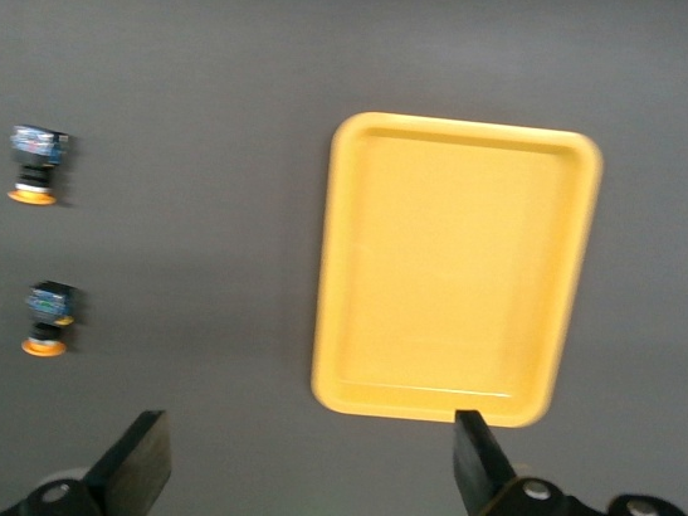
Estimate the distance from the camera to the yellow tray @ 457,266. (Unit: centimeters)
54
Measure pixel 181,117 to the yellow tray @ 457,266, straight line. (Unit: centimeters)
33
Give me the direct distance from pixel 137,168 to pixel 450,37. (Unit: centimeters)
35
